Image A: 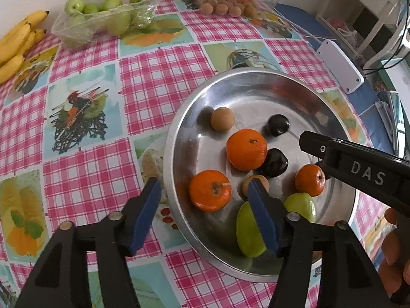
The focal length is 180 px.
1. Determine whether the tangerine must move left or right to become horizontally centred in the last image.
Left.
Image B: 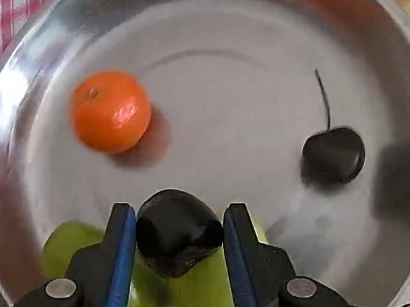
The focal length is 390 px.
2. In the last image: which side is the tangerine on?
Left.
